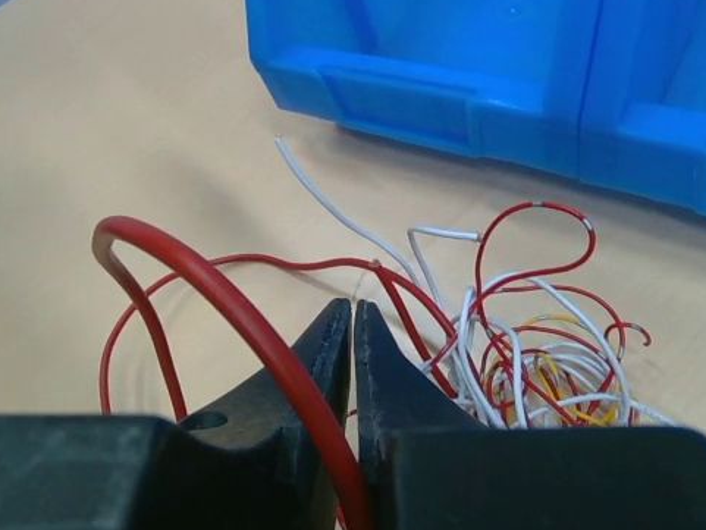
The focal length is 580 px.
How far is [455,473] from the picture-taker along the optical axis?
3.5cm

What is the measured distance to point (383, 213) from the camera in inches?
10.40

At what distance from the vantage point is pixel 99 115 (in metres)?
0.382

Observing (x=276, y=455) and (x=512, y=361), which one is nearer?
(x=276, y=455)

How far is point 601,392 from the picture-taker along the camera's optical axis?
7.11 inches

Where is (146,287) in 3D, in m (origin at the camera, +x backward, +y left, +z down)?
(-0.289, 0.102, 0.011)

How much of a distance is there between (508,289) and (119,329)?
0.179m

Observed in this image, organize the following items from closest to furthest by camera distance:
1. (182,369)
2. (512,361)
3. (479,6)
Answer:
(512,361) < (182,369) < (479,6)

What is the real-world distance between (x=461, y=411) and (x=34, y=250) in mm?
319

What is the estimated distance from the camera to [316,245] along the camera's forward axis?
0.877ft

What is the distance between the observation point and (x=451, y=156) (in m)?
0.269

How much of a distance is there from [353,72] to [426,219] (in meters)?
0.070

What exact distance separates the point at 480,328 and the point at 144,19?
0.360 meters

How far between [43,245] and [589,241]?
28.8 centimetres

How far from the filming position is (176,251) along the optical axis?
2.91 inches

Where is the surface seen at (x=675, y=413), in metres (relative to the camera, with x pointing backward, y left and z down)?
(-0.184, -0.104, 0.048)

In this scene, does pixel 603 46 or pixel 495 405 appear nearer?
pixel 603 46

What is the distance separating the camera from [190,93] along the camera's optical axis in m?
0.362

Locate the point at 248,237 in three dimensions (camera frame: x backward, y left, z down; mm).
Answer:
(-283, 50, -14)

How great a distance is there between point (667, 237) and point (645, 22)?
3.25 inches

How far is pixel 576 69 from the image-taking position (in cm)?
18.4

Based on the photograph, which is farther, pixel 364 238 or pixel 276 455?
pixel 364 238

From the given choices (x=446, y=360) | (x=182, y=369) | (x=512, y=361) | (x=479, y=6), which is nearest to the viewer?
(x=512, y=361)
